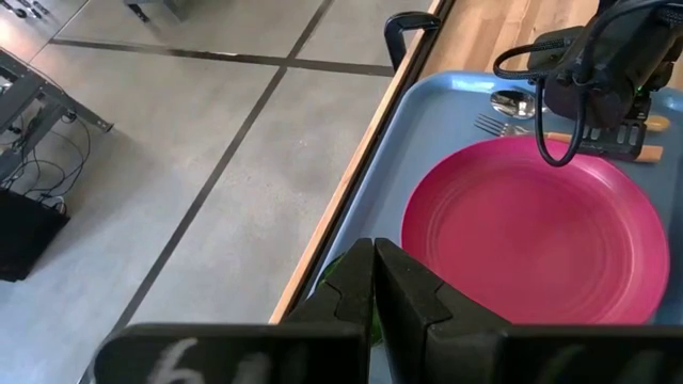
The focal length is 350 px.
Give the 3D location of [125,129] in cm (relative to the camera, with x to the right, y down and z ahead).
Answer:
(-158.0, -47.5, 248.0)

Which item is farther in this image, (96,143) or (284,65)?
(96,143)

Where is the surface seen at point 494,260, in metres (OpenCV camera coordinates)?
(0.170, 0.074, 0.388)

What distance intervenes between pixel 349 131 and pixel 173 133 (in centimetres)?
126.6

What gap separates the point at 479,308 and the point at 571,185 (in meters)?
0.408

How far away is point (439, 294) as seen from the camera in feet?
0.225

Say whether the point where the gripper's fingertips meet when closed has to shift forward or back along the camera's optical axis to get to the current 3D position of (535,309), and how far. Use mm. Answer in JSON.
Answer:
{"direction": "forward", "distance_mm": 240}

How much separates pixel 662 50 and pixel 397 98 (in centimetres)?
33.3

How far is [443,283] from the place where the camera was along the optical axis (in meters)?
0.075

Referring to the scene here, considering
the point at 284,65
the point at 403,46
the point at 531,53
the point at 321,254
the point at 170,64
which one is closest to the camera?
the point at 531,53

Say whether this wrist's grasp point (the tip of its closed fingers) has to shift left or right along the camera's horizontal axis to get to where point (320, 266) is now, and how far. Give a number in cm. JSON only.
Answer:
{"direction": "left", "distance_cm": 4.0}

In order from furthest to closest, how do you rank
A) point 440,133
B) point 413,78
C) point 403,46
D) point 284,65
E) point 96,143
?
point 96,143 → point 284,65 → point 403,46 → point 413,78 → point 440,133

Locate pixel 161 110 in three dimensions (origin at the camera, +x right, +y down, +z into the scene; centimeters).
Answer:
(-129.3, -60.3, 243.7)

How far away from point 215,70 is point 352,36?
1043 mm

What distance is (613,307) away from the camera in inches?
12.71

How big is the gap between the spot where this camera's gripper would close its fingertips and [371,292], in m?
0.039

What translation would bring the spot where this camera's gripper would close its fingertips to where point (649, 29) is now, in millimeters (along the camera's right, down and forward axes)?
(207, -137, 134)

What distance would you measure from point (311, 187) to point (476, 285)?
129.0cm

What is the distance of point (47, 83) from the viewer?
233.3 centimetres

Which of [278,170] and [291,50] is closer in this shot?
[278,170]

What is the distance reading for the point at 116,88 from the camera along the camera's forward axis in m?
2.833

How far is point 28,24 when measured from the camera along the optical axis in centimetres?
437.6

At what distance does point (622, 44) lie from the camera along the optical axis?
0.791 ft

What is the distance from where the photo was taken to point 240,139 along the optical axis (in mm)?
1991

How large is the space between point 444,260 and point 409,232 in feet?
0.172

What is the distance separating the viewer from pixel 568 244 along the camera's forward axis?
14.56 inches
